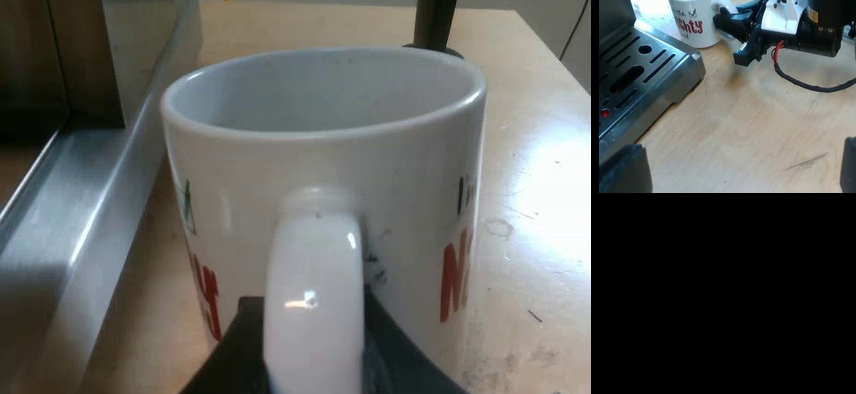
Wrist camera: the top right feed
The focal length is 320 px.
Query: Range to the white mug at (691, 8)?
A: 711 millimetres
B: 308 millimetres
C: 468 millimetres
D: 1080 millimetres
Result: C: 468 millimetres
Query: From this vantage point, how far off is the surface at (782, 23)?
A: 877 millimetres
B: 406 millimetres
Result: B: 406 millimetres
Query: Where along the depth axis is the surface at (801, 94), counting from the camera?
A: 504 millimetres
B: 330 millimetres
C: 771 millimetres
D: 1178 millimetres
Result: A: 504 millimetres
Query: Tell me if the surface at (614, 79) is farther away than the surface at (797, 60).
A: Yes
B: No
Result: B: No
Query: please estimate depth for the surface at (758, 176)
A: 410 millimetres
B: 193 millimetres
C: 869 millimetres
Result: A: 410 millimetres
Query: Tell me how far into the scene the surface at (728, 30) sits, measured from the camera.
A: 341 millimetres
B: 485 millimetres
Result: B: 485 millimetres
